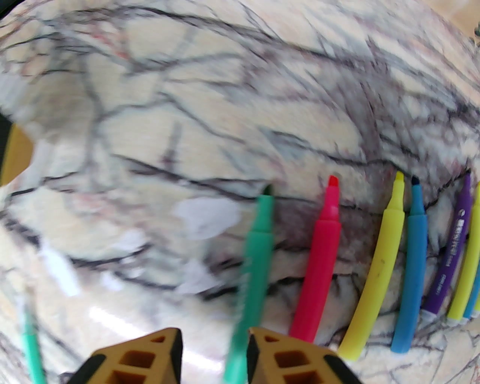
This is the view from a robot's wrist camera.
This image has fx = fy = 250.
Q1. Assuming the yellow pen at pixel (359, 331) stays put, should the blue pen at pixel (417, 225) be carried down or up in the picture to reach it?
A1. Down

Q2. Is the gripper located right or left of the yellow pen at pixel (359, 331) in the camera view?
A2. Left

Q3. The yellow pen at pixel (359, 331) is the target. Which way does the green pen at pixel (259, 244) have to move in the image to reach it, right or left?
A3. Right

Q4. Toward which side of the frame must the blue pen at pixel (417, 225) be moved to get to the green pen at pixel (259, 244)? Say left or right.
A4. Left

